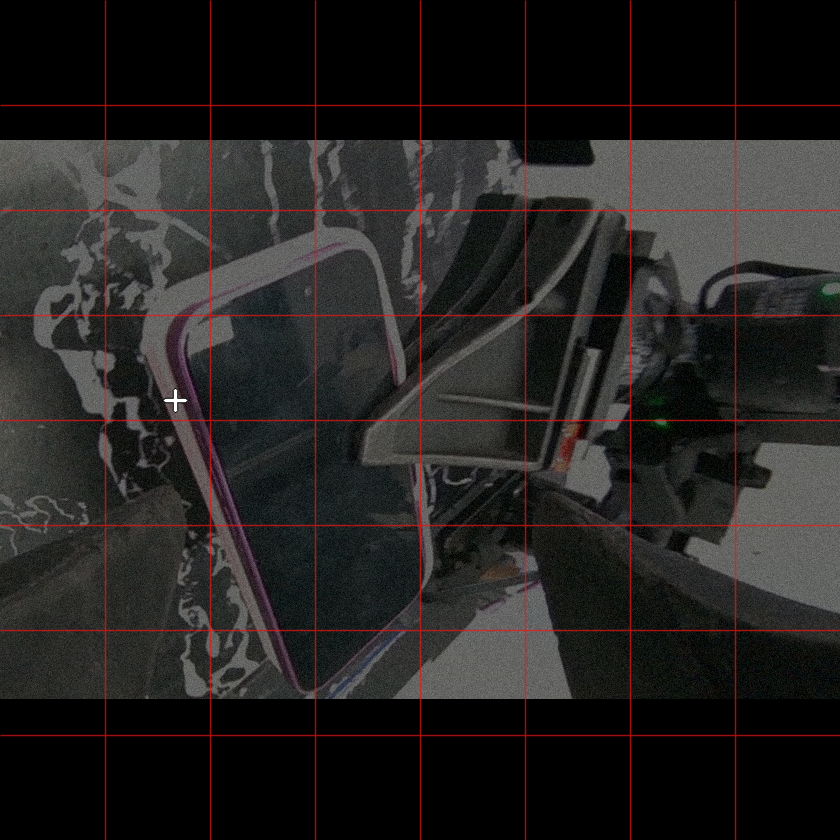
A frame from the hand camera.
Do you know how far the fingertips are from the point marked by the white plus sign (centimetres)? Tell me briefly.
5.4 cm away.
